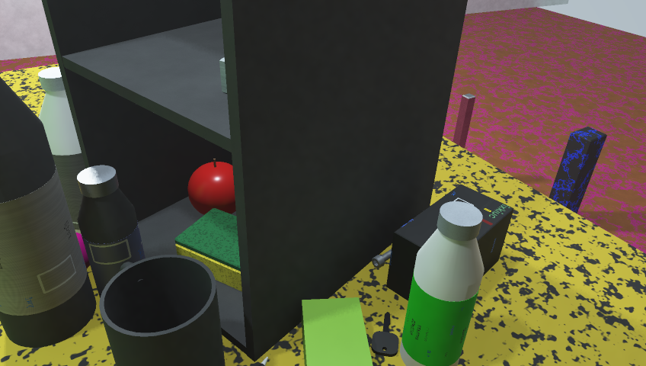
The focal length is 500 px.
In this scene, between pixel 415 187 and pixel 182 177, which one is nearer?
pixel 415 187

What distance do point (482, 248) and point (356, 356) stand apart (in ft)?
0.554

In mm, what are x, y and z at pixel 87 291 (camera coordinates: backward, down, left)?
(-450, 97, 212)

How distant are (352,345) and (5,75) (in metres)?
0.877

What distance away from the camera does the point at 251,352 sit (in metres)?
0.424

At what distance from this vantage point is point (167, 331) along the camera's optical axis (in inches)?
12.84

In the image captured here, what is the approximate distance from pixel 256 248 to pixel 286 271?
0.054m

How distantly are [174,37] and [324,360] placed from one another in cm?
32.9

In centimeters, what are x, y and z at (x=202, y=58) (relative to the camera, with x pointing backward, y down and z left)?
(-44.1, -10.9, 10.6)

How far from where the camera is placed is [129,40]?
1.556ft

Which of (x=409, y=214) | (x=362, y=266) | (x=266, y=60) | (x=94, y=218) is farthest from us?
(x=409, y=214)

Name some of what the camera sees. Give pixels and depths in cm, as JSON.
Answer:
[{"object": "mug", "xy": [163, 307], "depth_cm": 41.2}, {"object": "bottle", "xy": [107, 224], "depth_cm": 42.0}, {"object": "key", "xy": [385, 340], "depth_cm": 44.7}]

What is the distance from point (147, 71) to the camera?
0.411 m

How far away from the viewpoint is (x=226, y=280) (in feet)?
1.587

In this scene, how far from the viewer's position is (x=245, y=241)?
1.170 feet

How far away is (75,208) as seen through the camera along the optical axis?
0.528 metres

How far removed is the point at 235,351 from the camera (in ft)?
1.433

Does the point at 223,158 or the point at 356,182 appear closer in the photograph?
the point at 356,182
